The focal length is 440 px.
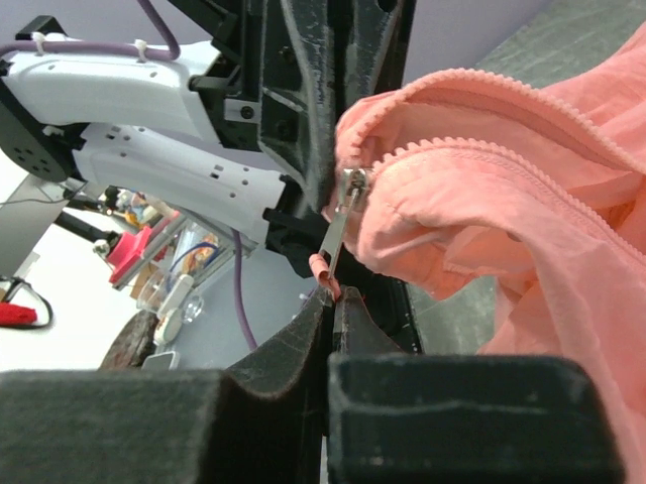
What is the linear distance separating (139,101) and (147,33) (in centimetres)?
35.4

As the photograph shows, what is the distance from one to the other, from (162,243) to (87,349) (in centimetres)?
175.1

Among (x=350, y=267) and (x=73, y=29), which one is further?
(x=73, y=29)

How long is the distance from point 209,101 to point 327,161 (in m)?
0.21

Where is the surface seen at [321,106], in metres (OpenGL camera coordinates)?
(0.000, 0.043, -0.139)

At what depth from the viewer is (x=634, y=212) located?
260 millimetres

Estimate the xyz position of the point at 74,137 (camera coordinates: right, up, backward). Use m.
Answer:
(-0.230, 0.097, -0.422)

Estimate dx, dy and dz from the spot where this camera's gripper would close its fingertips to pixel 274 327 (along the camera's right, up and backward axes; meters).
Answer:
(-0.073, -0.100, -0.465)

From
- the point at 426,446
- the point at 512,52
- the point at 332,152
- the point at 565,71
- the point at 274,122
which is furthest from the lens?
the point at 512,52

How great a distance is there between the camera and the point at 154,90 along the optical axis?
329 millimetres

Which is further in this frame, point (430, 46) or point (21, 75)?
point (430, 46)

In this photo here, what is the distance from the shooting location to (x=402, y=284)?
0.47 m

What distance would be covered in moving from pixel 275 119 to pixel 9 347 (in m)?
2.95

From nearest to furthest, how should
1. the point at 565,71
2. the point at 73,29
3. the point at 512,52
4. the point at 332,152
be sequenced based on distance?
the point at 332,152
the point at 565,71
the point at 512,52
the point at 73,29

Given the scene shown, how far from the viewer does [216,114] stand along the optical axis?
317 mm

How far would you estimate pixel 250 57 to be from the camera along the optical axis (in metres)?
0.20

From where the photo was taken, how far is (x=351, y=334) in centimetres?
9.5

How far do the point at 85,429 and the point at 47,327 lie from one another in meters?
3.10

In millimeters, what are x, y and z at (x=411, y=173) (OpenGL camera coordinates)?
(23, 18, -113)

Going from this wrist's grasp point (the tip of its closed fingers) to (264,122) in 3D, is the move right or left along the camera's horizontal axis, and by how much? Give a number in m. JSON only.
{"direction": "left", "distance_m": 0.030}

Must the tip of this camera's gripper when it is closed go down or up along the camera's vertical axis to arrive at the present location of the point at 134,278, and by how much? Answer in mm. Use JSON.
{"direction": "down", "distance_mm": 99}

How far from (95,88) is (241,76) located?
210mm

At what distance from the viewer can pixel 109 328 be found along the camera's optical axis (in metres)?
2.85

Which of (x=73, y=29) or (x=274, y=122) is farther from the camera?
(x=73, y=29)

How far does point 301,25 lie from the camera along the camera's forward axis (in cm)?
14.8

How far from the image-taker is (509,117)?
13.6 centimetres

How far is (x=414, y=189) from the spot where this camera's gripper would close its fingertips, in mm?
53
